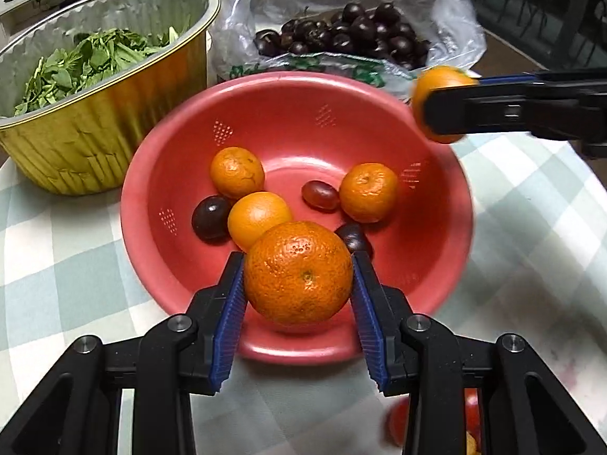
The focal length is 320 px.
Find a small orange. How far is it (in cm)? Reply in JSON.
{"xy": [370, 185], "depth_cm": 19.6}
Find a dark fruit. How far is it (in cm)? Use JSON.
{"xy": [209, 215], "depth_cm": 18.7}
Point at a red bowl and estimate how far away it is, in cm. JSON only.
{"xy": [309, 126], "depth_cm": 24.2}
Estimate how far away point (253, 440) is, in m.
0.125
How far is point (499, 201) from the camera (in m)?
0.236
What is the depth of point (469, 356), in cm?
6.6
